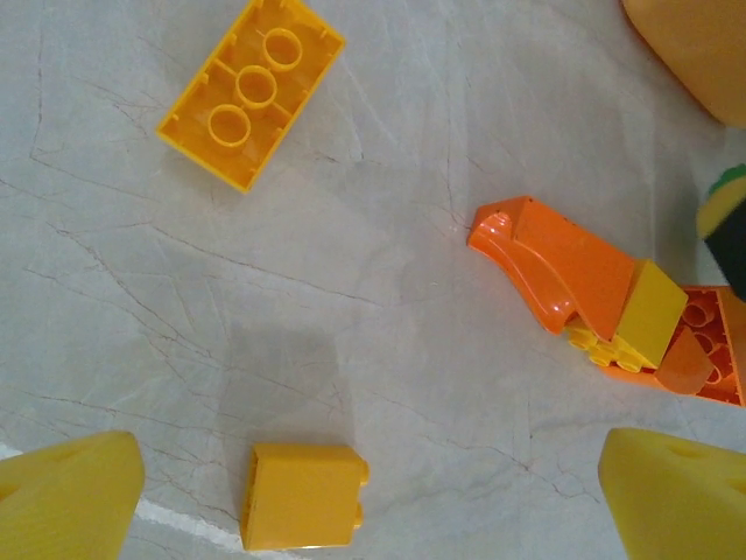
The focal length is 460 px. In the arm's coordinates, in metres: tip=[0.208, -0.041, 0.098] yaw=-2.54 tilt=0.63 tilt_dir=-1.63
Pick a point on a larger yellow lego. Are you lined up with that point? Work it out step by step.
Larger yellow lego: at (262, 72)
Going straight down, the gripper lands at: (276, 383)
Gap right in the image ≈ -0.010 m
Gap up in the image ≈ 0.104 m
Image right, in the arm's axes = (cos(yaw), sin(yaw)) = (cos(-2.54), sin(-2.54)) = (-0.824, -0.566)
Image up, in the arm's axes = (-sin(yaw), cos(yaw)) = (0.566, -0.824)
Move = gap right * image right + gap up * image up = -0.010 * (-0.824, -0.566) + 0.104 * (0.566, -0.824) = (0.067, -0.080) m
New position = tip + move = (0.208, -0.041) + (0.067, -0.080) = (0.275, -0.121) m
Distance to move = sqrt(0.067^2 + (-0.080)^2) = 0.104 m
Lined up (within 0.02 m)? 0.104 >= 0.02, so no
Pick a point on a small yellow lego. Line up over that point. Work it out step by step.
Small yellow lego: at (301, 504)
Going straight down, the gripper lands at: (276, 383)
Gap right in the image ≈ 0.006 m
Gap up in the image ≈ -0.039 m
Image right, in the arm's axes = (cos(yaw), sin(yaw)) = (cos(-2.54), sin(-2.54)) = (-0.824, -0.566)
Image up, in the arm's axes = (-sin(yaw), cos(yaw)) = (0.566, -0.824)
Move = gap right * image right + gap up * image up = 0.006 * (-0.824, -0.566) + (-0.039) * (0.566, -0.824) = (-0.027, 0.029) m
New position = tip + move = (0.208, -0.041) + (-0.027, 0.029) = (0.181, -0.012) m
Distance to move = sqrt((-0.027)^2 + 0.029^2) = 0.040 m
Lined up already (within 0.02 m)? 0.040 >= 0.02, so no
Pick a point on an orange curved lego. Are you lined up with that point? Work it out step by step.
Orange curved lego: at (565, 271)
Going straight down, the gripper lands at: (276, 383)
Gap right in the image ≈ 0.107 m
Gap up in the image ≈ 0.042 m
Image right, in the arm's axes = (cos(yaw), sin(yaw)) = (cos(-2.54), sin(-2.54)) = (-0.824, -0.566)
Image up, in the arm's axes = (-sin(yaw), cos(yaw)) = (0.566, -0.824)
Move = gap right * image right + gap up * image up = 0.107 * (-0.824, -0.566) + 0.042 * (0.566, -0.824) = (-0.064, -0.095) m
New position = tip + move = (0.208, -0.041) + (-0.064, -0.095) = (0.144, -0.136) m
Distance to move = sqrt((-0.064)^2 + (-0.095)^2) = 0.115 m
Lined up (within 0.02 m)? 0.115 >= 0.02, so no
